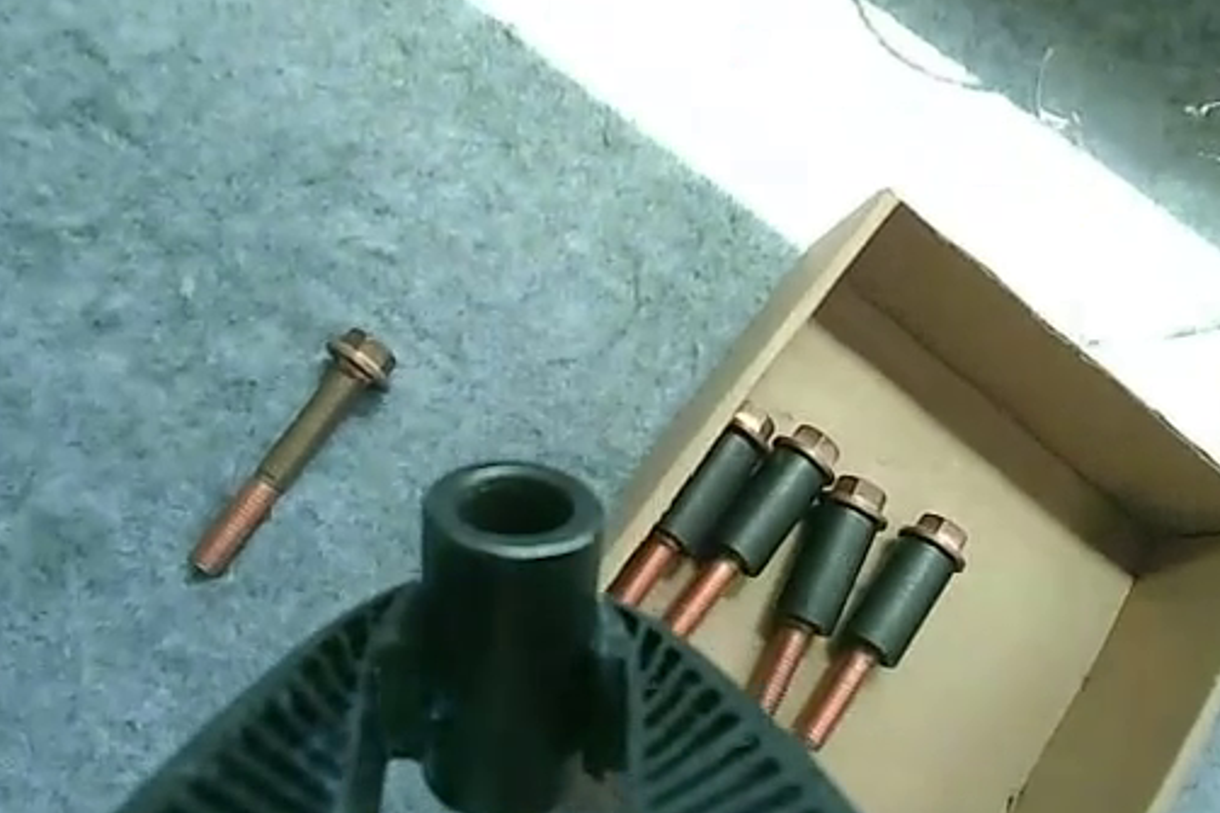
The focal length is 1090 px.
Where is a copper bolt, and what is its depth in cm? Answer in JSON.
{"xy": [289, 455], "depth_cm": 29.0}
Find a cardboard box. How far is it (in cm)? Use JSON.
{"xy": [1010, 663], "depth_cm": 32.9}
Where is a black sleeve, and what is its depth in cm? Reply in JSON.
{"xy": [500, 566], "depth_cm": 10.4}
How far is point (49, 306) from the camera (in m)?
0.292
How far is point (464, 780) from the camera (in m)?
0.116
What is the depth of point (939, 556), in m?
0.311
